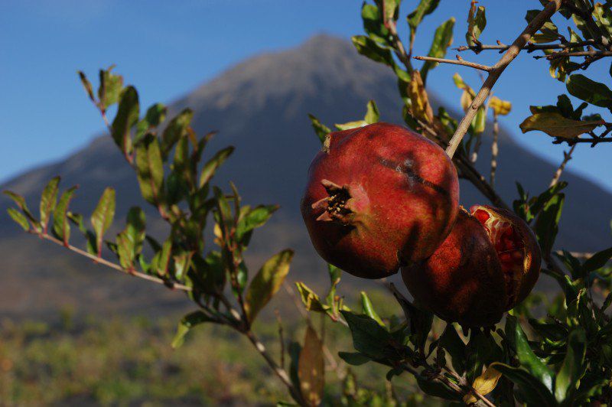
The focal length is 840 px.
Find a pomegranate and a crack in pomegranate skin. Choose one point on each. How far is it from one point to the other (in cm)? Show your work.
Pomegranate: at (379, 199), depth ≈ 41.9 cm
Crack in pomegranate skin: at (505, 248), depth ≈ 47.4 cm
Difference across the image ≈ 8.1 cm
Depth difference = 47.4 - 41.9 = 5.5 cm
Straight-line distance = √(difference across the image² + depth difference²) = √(8.1² + 5.5²) = 9.8 cm
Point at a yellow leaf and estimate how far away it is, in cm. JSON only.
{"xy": [558, 125], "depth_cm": 53.4}
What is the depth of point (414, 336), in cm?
52.2
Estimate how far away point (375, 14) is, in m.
0.740
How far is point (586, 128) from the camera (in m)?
0.532
